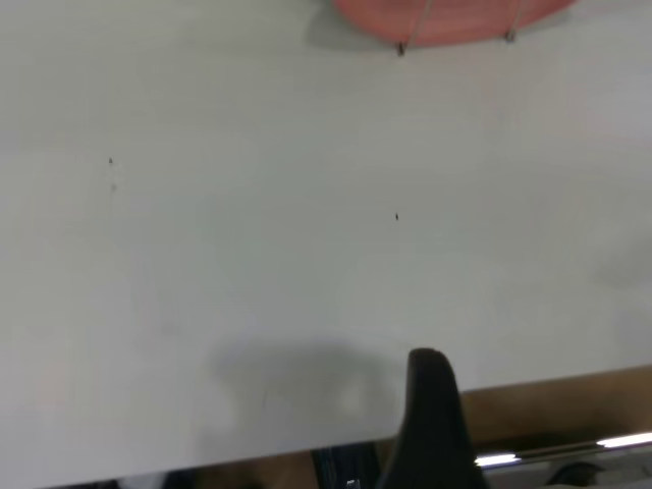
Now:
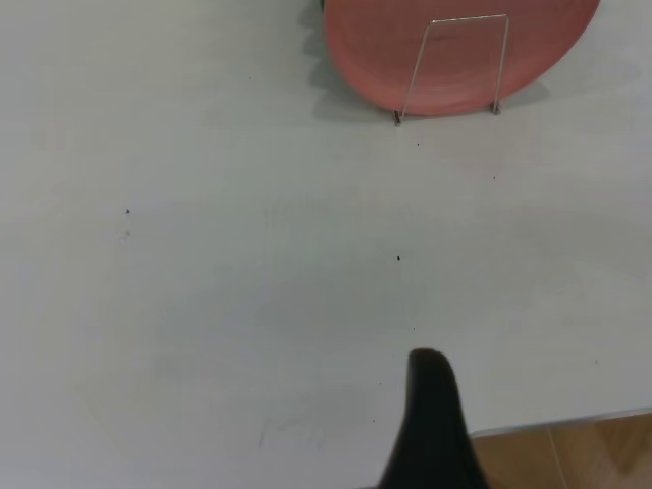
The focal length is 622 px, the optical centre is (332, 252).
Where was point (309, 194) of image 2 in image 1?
[304, 141]
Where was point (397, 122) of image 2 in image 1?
[401, 52]
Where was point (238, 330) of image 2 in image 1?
[238, 294]
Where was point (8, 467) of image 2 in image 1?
[30, 426]
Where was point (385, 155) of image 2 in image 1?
[386, 93]
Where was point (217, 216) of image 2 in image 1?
[207, 166]
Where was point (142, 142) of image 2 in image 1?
[116, 72]
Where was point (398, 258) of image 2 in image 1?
[396, 216]
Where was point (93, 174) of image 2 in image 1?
[67, 113]
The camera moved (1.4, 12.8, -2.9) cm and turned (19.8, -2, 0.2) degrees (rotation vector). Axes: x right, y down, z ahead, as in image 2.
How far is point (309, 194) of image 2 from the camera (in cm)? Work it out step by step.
Same point in image 1: (304, 141)
Lens distortion: small
With the camera's turn undone = (304, 141) rotated by (-19.8, 2, -0.2) degrees = (326, 358)
Disparity in y = 358 - 194 = 164 px
Pixels from centre = 358 - 252 = 106 px
Depth = (focal length * move down - pixels from centre * move ahead) / disparity = (622 * 12.8 - 106 * (-2.9)) / 164 = (7961.6 - (-307.4)) / 164 = 8269 / 164 = 50.4 cm
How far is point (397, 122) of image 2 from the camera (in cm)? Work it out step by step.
Same point in image 1: (401, 52)
Lens distortion: small
With the camera's turn undone = (401, 52) rotated by (-19.8, 2, -0.2) degrees = (419, 273)
Disparity in y = 273 - 122 = 151 px
Pixels from centre = 273 - 252 = 21 px
Depth = (focal length * move down - pixels from centre * move ahead) / disparity = (622 * 12.8 - 21 * (-2.9)) / 151 = (7961.6 - (-60.9)) / 151 = 8022.5 / 151 = 53.1 cm
